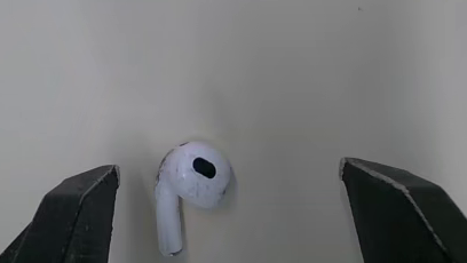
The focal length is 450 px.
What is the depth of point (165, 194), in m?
0.104
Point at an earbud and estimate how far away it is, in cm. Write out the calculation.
Pixel: (195, 173)
Endpoints: (157, 223), (215, 149)
Apparent size = √((215 − 157)² + (223 − 149)²) = 94 px
True size ≈ 2.3 cm
Depth = focal length × true size / apparent size = 450 × 2.3 / 94 = 11.0 cm
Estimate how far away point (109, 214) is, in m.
0.095
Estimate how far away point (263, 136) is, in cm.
10.7
